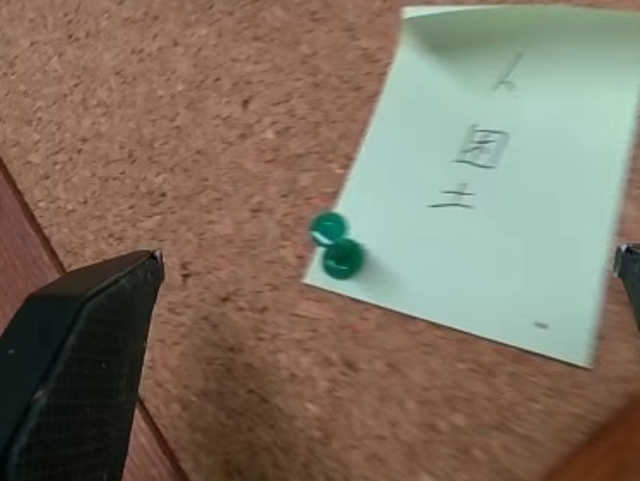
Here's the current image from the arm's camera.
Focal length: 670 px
I need the width of the green note at (481, 192). [m]
0.051
distance the green pushpin at (341, 259) and the green note at (481, 192)
[m]
0.031
